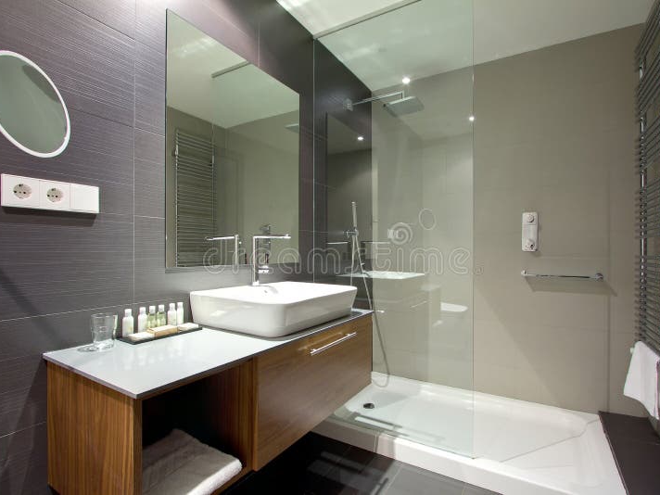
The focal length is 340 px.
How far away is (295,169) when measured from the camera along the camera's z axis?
2.22 metres

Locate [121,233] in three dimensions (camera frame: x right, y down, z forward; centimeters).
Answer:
(-76, -5, 130)

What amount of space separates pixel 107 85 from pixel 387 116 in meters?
1.56

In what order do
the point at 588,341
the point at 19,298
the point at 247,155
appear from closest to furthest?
1. the point at 19,298
2. the point at 247,155
3. the point at 588,341

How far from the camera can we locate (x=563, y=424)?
218cm

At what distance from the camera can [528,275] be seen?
7.87 feet

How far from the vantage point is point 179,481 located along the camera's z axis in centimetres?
103

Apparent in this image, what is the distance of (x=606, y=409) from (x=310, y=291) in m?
2.13

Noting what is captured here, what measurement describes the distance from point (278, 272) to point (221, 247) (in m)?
0.45

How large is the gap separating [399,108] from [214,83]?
1.14 metres

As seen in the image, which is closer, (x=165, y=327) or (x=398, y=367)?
(x=165, y=327)

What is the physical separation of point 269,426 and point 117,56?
1438 mm

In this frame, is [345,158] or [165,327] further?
[345,158]

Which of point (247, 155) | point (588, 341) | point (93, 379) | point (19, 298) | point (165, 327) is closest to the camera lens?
point (93, 379)

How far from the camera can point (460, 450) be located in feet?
6.06

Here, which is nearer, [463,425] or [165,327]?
[165,327]

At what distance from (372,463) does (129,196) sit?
1822 mm

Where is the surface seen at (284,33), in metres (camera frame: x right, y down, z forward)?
(-0.28, -1.33, 2.16)

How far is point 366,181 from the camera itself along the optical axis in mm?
2339

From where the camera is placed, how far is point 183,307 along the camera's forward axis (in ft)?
4.90

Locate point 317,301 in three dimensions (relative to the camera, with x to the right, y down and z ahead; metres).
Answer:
(-0.05, 0.23, 1.46)

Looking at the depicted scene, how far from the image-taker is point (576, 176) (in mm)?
2275

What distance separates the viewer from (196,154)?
5.27 ft
